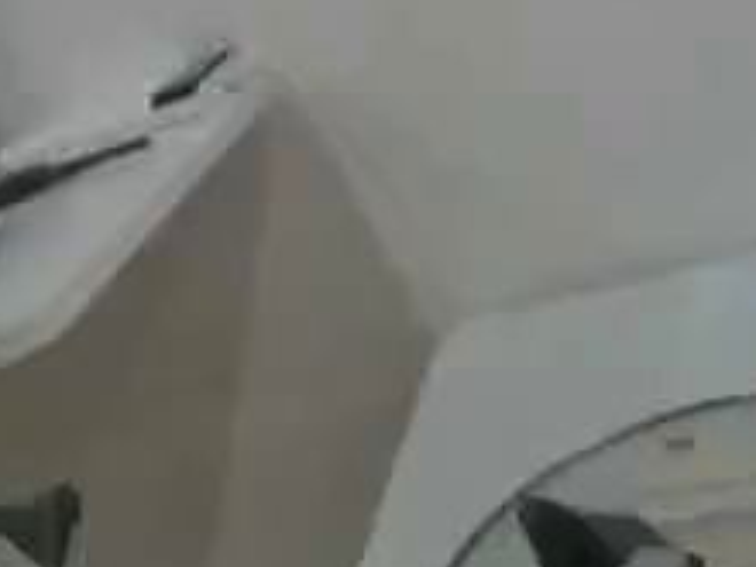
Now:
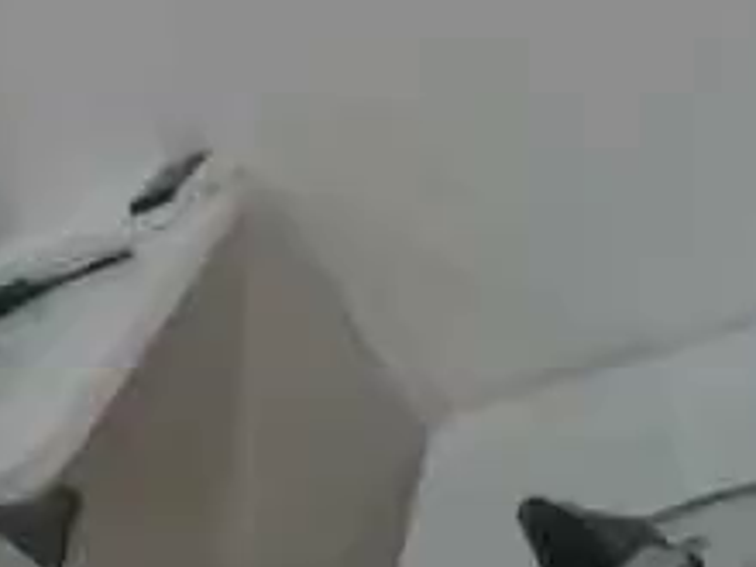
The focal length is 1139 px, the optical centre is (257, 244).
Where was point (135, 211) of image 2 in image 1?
[156, 103]
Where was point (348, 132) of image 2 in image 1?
[373, 35]
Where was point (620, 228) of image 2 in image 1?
[639, 143]
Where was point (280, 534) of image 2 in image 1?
[287, 433]
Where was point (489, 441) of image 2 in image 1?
[494, 348]
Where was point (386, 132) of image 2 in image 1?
[411, 37]
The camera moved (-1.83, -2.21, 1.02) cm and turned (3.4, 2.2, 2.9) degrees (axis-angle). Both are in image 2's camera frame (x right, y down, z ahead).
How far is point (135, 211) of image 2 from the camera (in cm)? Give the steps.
Match in image 1: (156, 103)
Lens distortion: small
Without the rotation = (156, 103) rotated by (-3.4, -2.2, -2.9) degrees = (107, 177)
Disparity in y = 177 - 211 = -34 px
Pixels from centre = 177 - 244 = -67 px
Depth = (focal length × move down - pixels from centre × move ahead) / disparity = (1139 × (-2.21) - (-67) × 1.02) / (-34) = (-2517.19 - (-68.34)) / (-34) = -2448.85 / (-34) = 72.0 cm
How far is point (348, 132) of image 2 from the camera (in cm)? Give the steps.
Match in image 1: (373, 35)
Lens distortion: small
Without the rotation = (373, 35) rotated by (-3.4, -2.2, -2.9) degrees = (319, 100)
Disparity in y = 100 - 132 = -32 px
Pixels from centre = 100 - 244 = -144 px
Depth = (focal length × move down - pixels from centre × move ahead) / disparity = (1139 × (-2.21) - (-144) × 1.02) / (-32) = (-2517.19 - (-146.88)) / (-32) = -2370.31 / (-32) = 74.1 cm
